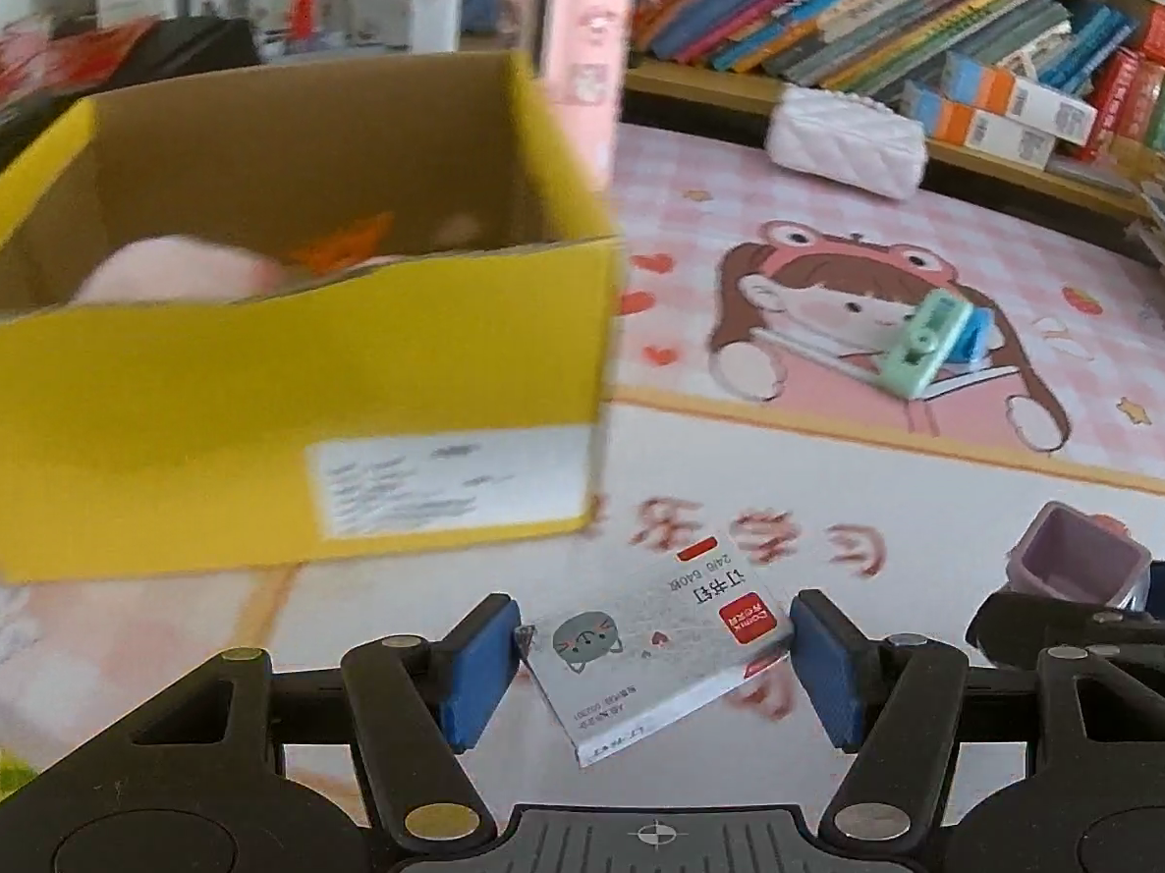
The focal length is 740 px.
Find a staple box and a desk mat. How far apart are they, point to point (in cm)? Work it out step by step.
Staple box: at (657, 661), depth ≈ 13.1 cm
Desk mat: at (854, 460), depth ≈ 31.4 cm
Gap in the image plane ≈ 9.0 cm
Depth gap = 31.4 - 13.1 = 18.3 cm
Total distance = sqrt(gap in the image plane^2 + depth gap^2) = sqrt(9.0^2 + 18.3^2) = 20.4 cm
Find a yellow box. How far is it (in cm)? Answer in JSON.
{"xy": [264, 430], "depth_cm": 18.7}
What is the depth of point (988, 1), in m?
0.548
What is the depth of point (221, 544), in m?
0.211
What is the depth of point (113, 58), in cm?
50.2
